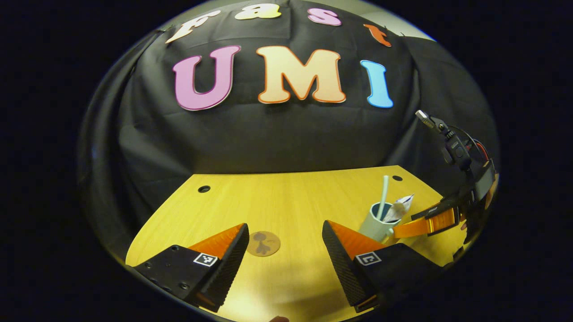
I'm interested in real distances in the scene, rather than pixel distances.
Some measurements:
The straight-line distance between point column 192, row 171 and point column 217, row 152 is 7.1 in.
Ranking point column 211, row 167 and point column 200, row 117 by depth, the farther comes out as point column 211, row 167.
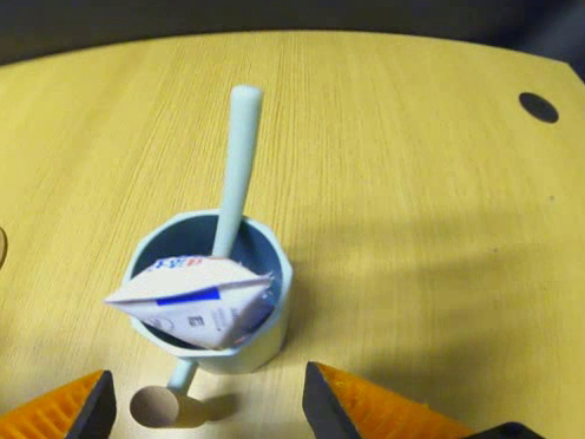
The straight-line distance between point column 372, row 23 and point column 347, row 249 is 15.0 in.
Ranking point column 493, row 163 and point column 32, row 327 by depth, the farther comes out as point column 493, row 163.
